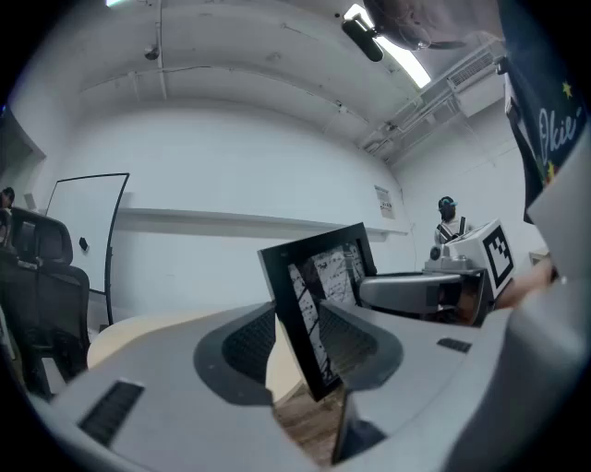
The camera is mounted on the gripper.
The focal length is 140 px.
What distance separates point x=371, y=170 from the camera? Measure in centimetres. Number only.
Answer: 228.6
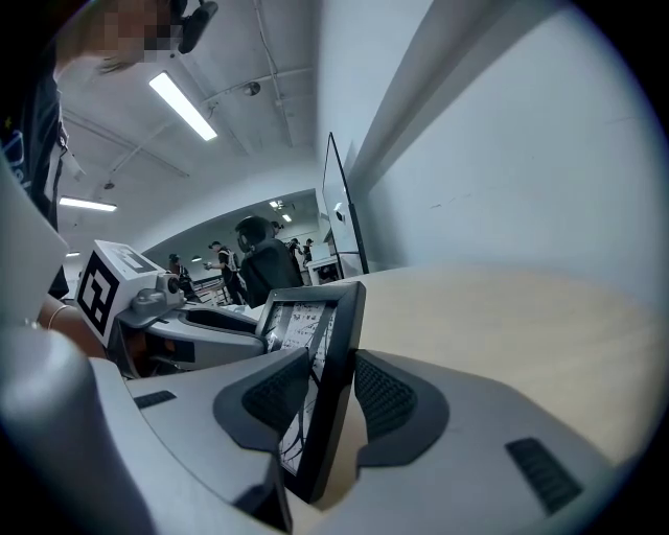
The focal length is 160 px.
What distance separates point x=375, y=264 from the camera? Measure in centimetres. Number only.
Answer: 164.2
